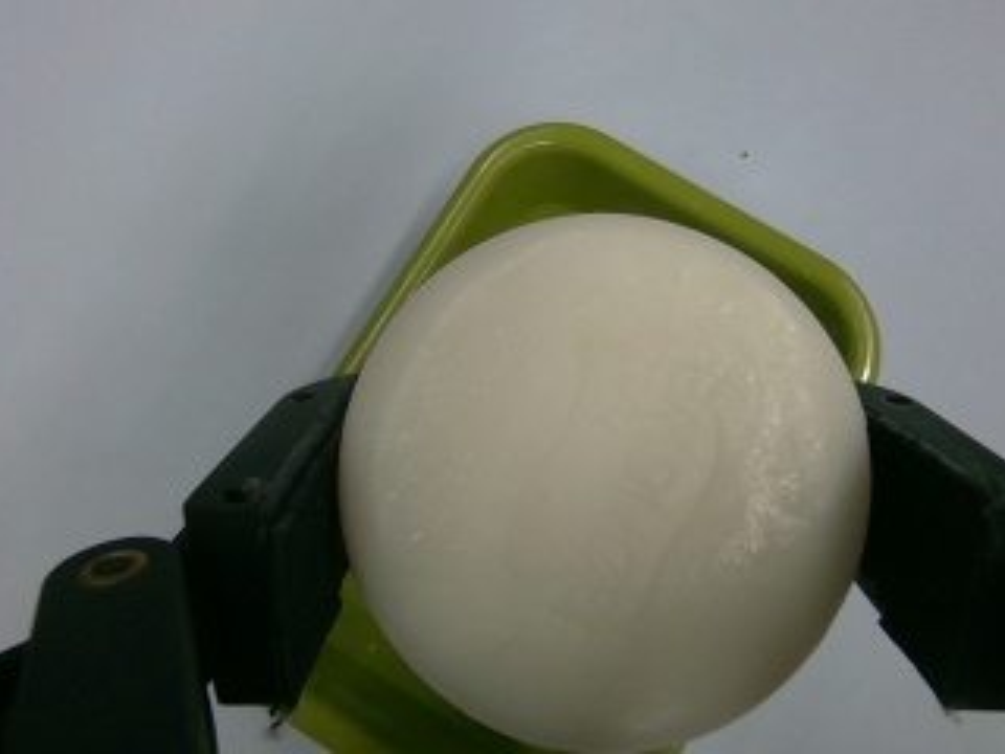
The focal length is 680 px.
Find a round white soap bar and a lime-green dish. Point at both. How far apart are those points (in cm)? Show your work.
Round white soap bar: pixel (607, 444), depth ≈ 7.5 cm
Lime-green dish: pixel (557, 171), depth ≈ 15.2 cm
Offset in the image plane ≈ 5.3 cm
Depth offset = 15.2 - 7.5 = 7.7 cm
Distance = sqrt(offset in the image plane^2 + depth offset^2) = sqrt(5.3^2 + 7.7^2) = 9.3 cm
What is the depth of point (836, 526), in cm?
7.7
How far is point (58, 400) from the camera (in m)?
0.172
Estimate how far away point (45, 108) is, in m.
0.188
